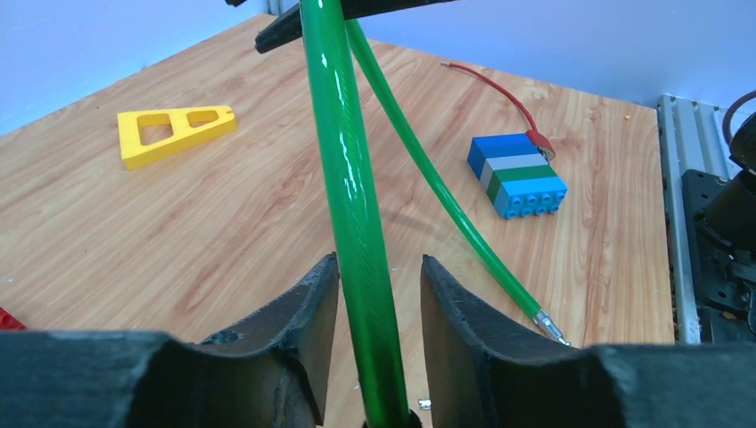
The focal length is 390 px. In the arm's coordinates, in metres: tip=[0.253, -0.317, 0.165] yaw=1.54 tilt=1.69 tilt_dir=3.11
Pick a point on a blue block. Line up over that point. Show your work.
Blue block: pixel (532, 189)
Where the gripper would land: (379, 409)
Offset right in the picture ≈ 0.144 m
Offset up in the picture ≈ 0.192 m
Picture right, in the arm's axes = (cos(yaw), sin(yaw)) = (cos(1.54), sin(1.54)) = (0.031, 1.000)
Picture up, in the arm's axes = (-sin(yaw), cos(yaw)) = (-1.000, 0.031)
Move = offset right × picture right + offset up × picture up = 0.144 × (0.031, 1.000) + 0.192 × (-1.000, 0.031) = (-0.188, 0.150) m
Target = tip + move = (0.253, -0.317) + (-0.188, 0.150) = (0.065, -0.167) m
Distance to move = √((-0.188)² + 0.150²) = 0.241 m
Already lined up (within 0.02 m)? 0.241 ≥ 0.02, so no
